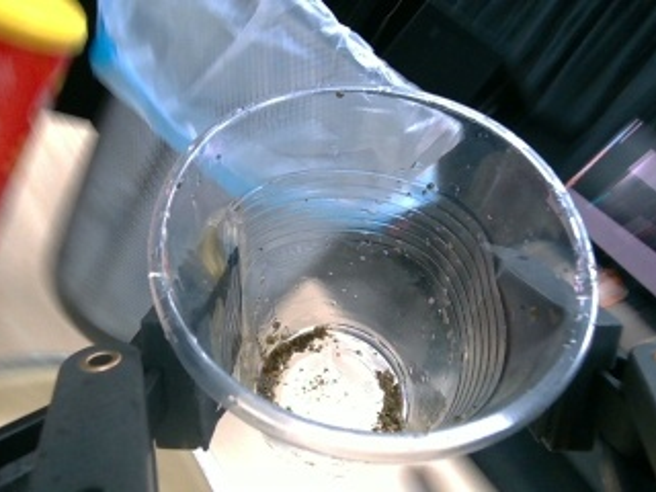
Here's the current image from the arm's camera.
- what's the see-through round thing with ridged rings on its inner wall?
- a clear plastic cup
- Checking: how far is the point at [365, 255] from the point at [56, 136]? Answer in a sentence.
- The distance of the point at [365, 255] from the point at [56, 136] is about 48.4 cm.
- What's the depth of the point at [292, 167] in this frame? Answer in a sentence.
- The point at [292, 167] appears at a camera distance of 11.3 cm.
- How far back from the lens is the point at [620, 93]? Answer in a sentence.
- Measured from the camera, the point at [620, 93] is 165.8 cm away.
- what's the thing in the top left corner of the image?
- It's a blurry red object with a yellow top, only partly in view.
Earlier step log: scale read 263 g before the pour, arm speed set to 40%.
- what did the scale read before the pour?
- The scale read 263 g before the pour.
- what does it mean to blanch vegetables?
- boil briefly, then chill in ice water
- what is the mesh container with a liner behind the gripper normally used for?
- holding trash
- Where along the depth axis is the point at [324, 56], counting from the camera? Answer in a sentence.
- From the lens, the point at [324, 56] is about 20.6 cm away.
